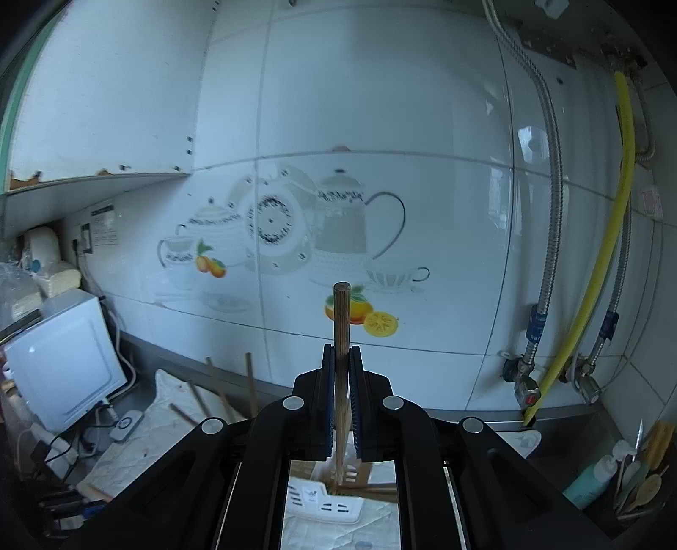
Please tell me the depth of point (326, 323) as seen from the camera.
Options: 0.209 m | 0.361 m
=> 0.361 m
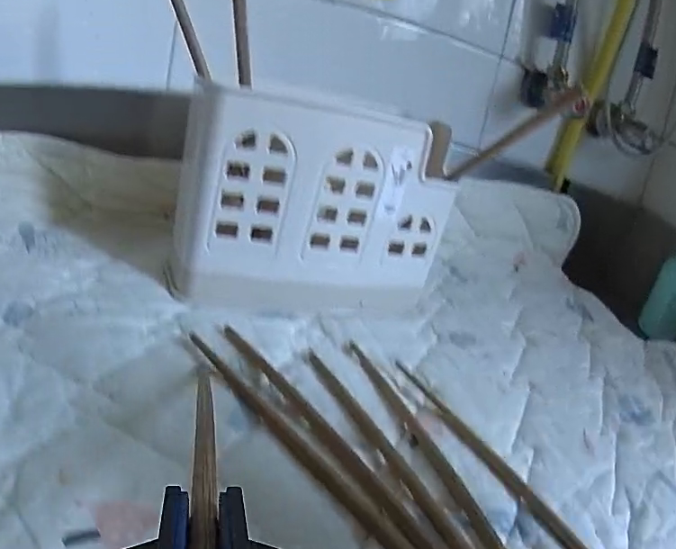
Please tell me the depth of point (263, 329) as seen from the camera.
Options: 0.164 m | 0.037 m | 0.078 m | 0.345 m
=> 0.345 m
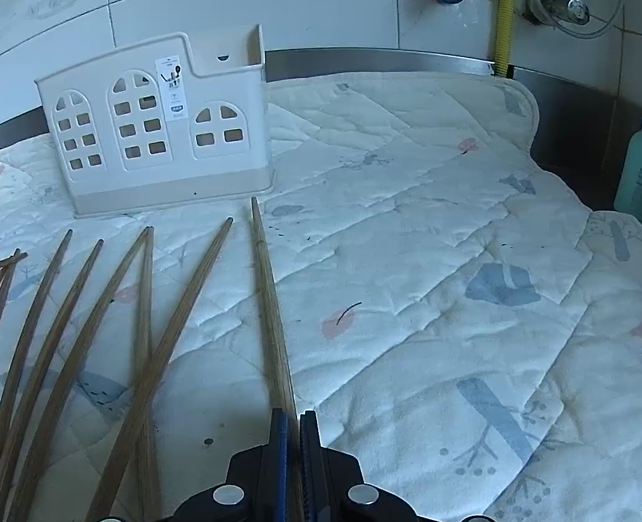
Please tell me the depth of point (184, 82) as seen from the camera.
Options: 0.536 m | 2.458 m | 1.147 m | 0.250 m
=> 0.250 m
